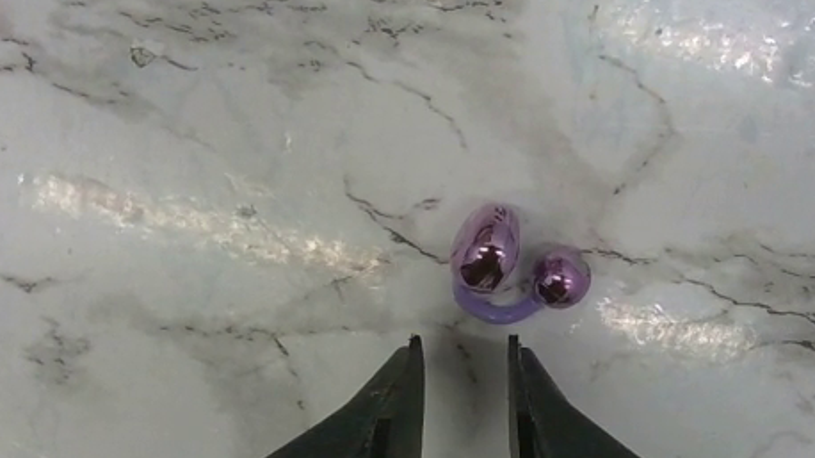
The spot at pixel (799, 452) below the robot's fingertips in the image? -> Yes.
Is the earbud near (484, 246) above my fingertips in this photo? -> Yes.
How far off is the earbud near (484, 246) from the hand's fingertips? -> Looks like 2.7 cm.
